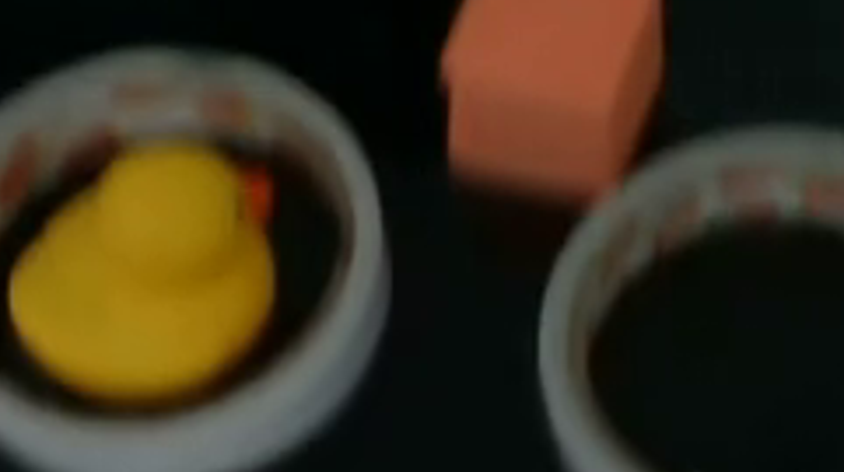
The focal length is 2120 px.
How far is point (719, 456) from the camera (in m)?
0.415
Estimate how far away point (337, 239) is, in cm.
44.0
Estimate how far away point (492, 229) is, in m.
0.443
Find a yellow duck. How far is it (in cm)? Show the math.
Position in the image: (145, 288)
Endpoints: (57, 377), (255, 179)
Apparent size = √((255 - 57)² + (377 - 179)²) = 280 px
Real size ≈ 5.4 cm
Distance from the camera = focal length · real size / apparent size = 2120 · 5.4 / 280 = 40.9 cm
